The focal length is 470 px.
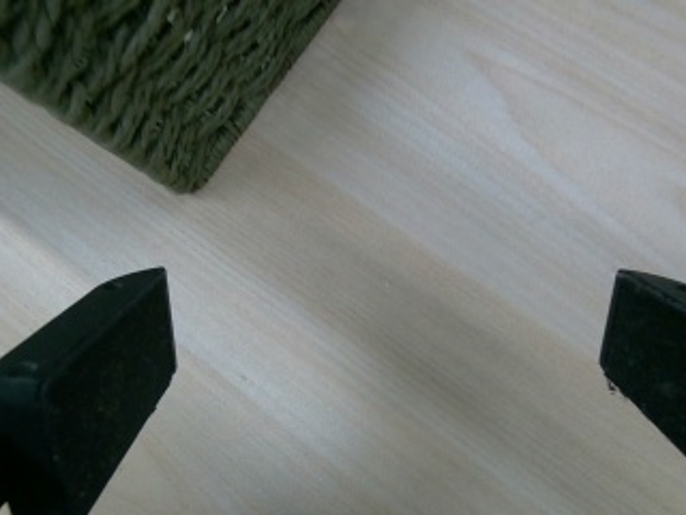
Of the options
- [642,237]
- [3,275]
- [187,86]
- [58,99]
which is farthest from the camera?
[3,275]

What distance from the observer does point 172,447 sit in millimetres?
170

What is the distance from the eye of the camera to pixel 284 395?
0.548 ft

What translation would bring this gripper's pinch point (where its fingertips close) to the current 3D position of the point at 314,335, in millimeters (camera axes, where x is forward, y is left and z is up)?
(56, 20, -22)

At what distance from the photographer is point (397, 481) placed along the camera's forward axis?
0.16m

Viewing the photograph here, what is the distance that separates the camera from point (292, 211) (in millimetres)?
173

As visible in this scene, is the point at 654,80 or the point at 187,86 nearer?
the point at 187,86

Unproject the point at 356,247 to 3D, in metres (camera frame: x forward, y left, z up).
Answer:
(0.169, -0.005, 0.004)

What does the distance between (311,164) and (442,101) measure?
0.175ft

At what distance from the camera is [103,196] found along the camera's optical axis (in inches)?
7.22

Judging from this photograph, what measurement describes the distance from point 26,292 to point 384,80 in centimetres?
16.2

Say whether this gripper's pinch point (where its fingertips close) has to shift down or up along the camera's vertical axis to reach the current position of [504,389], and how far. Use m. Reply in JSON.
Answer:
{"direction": "down", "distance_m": 0.039}

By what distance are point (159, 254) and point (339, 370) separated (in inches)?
3.19

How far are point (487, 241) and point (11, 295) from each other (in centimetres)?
18.4

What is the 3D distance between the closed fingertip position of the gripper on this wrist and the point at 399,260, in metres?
0.06

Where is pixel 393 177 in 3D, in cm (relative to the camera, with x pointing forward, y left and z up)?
(17.0, -1.8, 2.9)

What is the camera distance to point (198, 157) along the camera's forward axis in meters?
0.17

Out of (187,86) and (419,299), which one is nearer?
(187,86)

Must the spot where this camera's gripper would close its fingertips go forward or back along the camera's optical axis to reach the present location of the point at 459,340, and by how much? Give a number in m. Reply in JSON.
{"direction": "forward", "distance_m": 0.050}

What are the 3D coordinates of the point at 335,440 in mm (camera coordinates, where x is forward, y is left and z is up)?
(163, 3, -64)

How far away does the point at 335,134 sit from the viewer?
175 millimetres

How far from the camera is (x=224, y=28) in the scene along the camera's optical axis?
13.3 cm

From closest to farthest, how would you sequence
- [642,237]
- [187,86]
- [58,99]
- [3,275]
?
[58,99] → [187,86] → [642,237] → [3,275]

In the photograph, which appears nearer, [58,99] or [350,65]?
[58,99]

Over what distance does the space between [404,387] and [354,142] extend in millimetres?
90

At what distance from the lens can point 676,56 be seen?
16.3 cm

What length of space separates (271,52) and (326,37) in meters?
0.03
